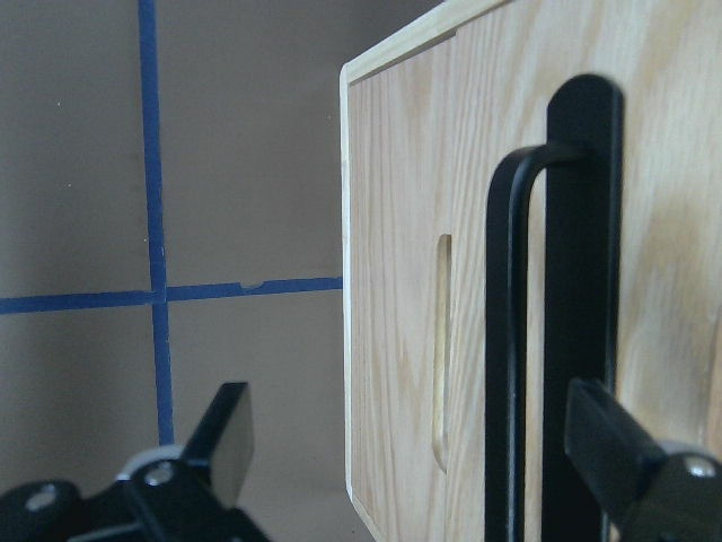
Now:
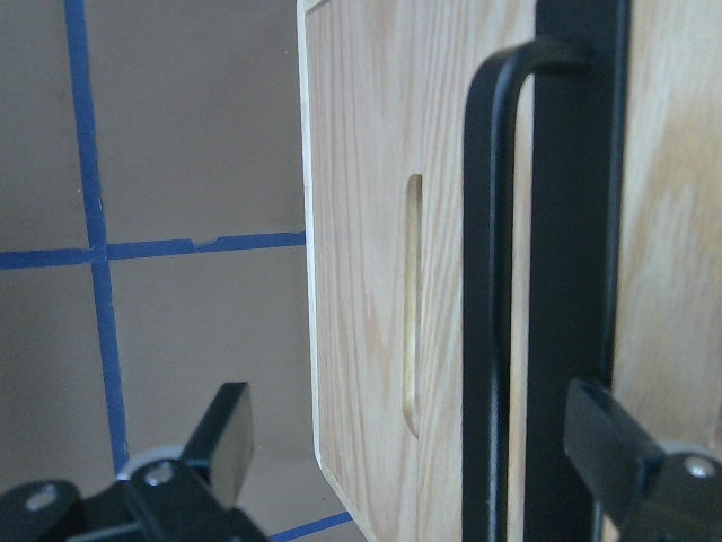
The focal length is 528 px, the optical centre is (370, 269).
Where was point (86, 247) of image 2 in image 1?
[148, 290]
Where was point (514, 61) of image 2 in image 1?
[528, 161]
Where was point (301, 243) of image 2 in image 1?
[339, 287]
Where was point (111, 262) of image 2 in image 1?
[169, 303]
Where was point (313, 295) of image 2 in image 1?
[348, 336]
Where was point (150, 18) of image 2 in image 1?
[213, 90]
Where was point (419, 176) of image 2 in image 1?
[448, 236]
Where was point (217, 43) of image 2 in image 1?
[269, 110]
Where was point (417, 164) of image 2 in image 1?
[447, 225]
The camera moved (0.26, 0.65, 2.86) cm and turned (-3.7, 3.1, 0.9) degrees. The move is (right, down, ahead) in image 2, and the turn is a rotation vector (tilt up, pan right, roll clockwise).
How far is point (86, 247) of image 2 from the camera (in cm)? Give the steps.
In image 1: (148, 290)
Lens distortion: small
Corrected for the turn = (148, 290) rotated by (3.7, -3.1, -0.9) degrees = (114, 260)
Disparity in x = 114 − 86 = 28 px
Pixels from centre = 114 − 370 = -256 px
Depth = (focal length × move right − pixels from centre × move ahead) / disparity = (528 × 0.26 − (-256) × 2.86) / 28 = (137.28 − (-732.16)) / 28 = 869.44 / 28 = 31.1 cm
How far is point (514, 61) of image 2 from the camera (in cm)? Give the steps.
In image 1: (528, 161)
Lens distortion: small
Corrected for the turn = (528, 161) rotated by (3.7, -3.1, -0.9) degrees = (498, 125)
Disparity in y = 125 − 61 = 64 px
Pixels from centre = 125 − 269 = -144 px
Depth = (focal length × move down − pixels from centre × move ahead) / disparity = (528 × 0.65 − (-144) × 2.86) / 64 = (343.2 − (-411.84)) / 64 = 755.04 / 64 = 11.8 cm
